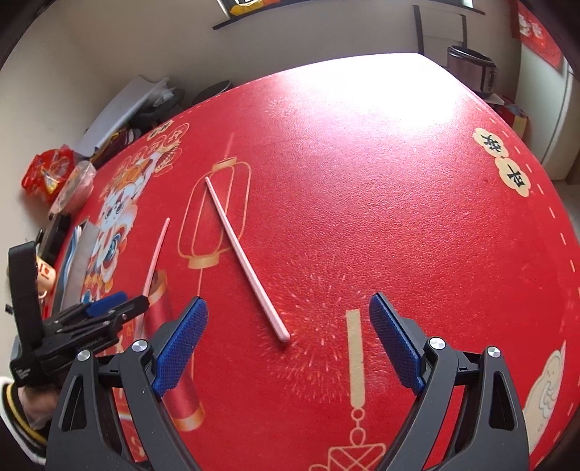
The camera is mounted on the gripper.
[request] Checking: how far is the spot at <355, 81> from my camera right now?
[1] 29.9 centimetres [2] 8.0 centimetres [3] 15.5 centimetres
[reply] [1]
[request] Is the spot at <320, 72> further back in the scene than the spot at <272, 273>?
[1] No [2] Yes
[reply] [2]
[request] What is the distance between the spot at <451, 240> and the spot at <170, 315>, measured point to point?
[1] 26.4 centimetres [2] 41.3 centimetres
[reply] [1]
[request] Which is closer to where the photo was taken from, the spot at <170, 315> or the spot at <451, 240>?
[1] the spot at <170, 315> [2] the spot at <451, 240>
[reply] [2]
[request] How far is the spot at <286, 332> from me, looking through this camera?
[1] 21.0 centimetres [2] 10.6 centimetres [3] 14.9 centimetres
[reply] [3]
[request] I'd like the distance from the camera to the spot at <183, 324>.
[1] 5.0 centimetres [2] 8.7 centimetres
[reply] [2]
